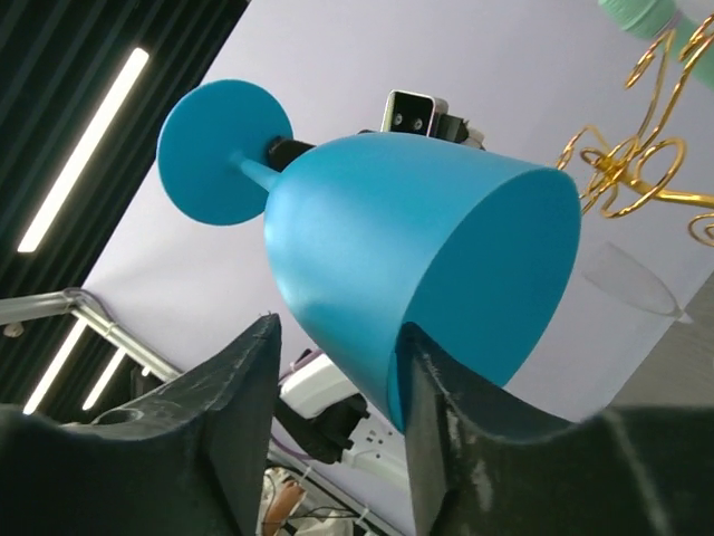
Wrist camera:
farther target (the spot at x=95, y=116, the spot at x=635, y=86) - The spot at x=95, y=116.
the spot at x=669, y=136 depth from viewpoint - 0.8 meters.
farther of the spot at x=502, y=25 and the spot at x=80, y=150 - The spot at x=80, y=150.
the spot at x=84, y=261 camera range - 2.8 meters.
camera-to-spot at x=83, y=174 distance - 2.4 meters.
